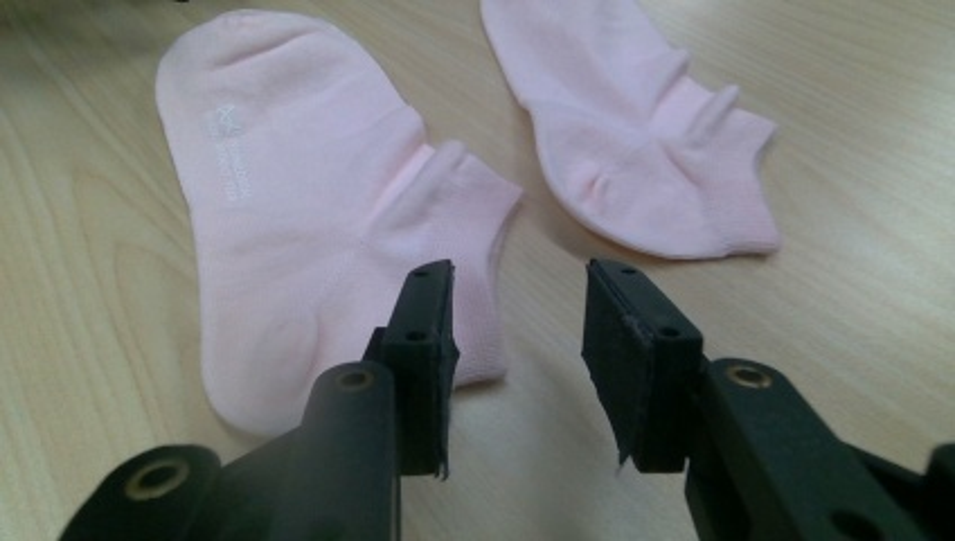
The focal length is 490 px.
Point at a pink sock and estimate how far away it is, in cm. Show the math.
Pixel: (332, 204)
Opposite edges: (195, 232), (504, 180)
Size in the image = sqrt((504 - 195)^2 + (232 - 180)^2) = 313 px
Real size: about 9.8 cm
Distance = focal length * real size / size in the image = 490 * 9.8 / 313 = 15.3 cm
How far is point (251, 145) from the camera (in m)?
0.169
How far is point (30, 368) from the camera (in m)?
0.123
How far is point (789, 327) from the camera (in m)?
0.134
